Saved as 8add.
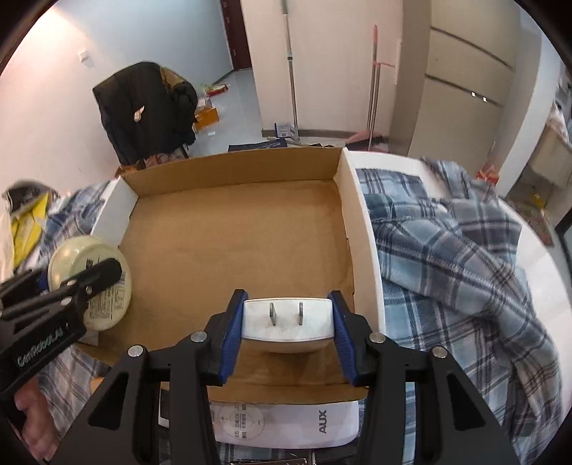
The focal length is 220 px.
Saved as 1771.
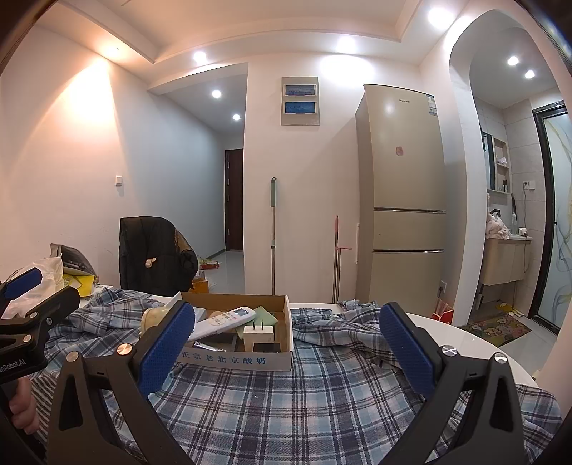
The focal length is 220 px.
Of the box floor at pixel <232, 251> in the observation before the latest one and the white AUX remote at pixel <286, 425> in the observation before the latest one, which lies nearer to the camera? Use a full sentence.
When the box floor at pixel <232, 251> in the observation before the latest one and the white AUX remote at pixel <286, 425> in the observation before the latest one are compared by distance to the camera, the closer is the white AUX remote.

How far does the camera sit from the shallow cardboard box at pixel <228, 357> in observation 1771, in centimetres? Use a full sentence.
Looking through the camera, the shallow cardboard box at pixel <228, 357> in observation 1771 is about 26.5cm away.

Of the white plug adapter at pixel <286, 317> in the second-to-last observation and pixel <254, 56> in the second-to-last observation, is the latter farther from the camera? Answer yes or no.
Yes

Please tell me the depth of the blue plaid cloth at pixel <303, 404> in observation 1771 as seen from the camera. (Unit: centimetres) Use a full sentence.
Measured from the camera, the blue plaid cloth at pixel <303, 404> in observation 1771 is 21.0cm away.

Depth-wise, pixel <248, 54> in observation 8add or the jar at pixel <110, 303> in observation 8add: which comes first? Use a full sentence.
Looking at pixel <248, 54> in observation 8add and the jar at pixel <110, 303> in observation 8add, what sits nearer the lens is the jar at pixel <110, 303> in observation 8add.

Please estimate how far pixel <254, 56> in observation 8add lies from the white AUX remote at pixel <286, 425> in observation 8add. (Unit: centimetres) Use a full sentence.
Pixel <254, 56> in observation 8add and the white AUX remote at pixel <286, 425> in observation 8add sit about 159.4cm from each other.

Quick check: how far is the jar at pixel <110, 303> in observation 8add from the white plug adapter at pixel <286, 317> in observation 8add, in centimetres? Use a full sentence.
The actual distance between the jar at pixel <110, 303> in observation 8add and the white plug adapter at pixel <286, 317> in observation 8add is close to 13.4cm.

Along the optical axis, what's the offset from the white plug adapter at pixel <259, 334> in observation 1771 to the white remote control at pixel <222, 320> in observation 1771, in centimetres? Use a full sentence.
The camera's distance to the white remote control at pixel <222, 320> in observation 1771 is greater than its distance to the white plug adapter at pixel <259, 334> in observation 1771 by 4.7cm.

